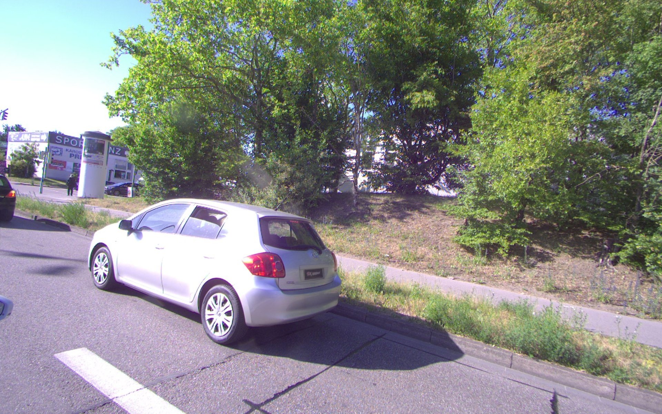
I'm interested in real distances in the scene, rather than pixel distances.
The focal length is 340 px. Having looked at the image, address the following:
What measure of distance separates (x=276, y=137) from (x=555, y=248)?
12.7 m

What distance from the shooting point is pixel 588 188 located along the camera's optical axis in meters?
9.59

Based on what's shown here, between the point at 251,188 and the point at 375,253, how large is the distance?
6.68 meters

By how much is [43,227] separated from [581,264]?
1573cm

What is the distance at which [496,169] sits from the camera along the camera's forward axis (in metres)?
9.53

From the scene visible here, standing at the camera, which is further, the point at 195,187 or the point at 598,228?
the point at 195,187

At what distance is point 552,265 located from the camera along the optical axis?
29.6ft

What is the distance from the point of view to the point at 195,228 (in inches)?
173

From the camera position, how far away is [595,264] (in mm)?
8856

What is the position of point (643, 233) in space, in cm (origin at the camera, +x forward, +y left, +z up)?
(843, -771, -40)

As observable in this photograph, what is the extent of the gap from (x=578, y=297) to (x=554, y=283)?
58 cm

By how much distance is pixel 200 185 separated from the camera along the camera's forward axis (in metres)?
16.7

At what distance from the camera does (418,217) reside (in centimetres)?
1282

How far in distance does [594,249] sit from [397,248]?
5364mm

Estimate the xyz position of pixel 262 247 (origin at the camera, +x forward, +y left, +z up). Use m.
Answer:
(3.66, 0.76, -0.33)

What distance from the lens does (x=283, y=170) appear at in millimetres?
14241

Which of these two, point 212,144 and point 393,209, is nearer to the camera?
point 393,209

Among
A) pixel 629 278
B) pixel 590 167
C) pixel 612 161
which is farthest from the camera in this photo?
pixel 612 161

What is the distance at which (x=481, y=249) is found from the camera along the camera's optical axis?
9.51 meters

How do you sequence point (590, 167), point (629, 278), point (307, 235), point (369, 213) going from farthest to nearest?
1. point (369, 213)
2. point (590, 167)
3. point (629, 278)
4. point (307, 235)

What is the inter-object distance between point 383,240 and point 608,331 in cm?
654

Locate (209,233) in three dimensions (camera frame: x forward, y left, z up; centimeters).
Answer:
(447, 162, -21)

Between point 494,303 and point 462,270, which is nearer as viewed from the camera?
point 494,303
